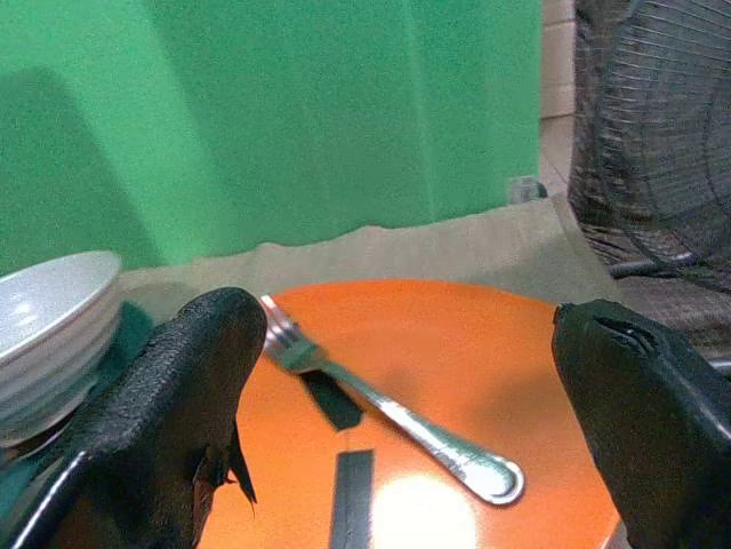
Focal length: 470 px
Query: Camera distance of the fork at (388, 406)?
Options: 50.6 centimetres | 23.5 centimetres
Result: 23.5 centimetres
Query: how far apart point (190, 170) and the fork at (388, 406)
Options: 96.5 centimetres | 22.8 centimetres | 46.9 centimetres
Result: 22.8 centimetres
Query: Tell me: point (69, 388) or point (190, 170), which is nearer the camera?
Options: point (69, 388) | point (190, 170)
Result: point (69, 388)
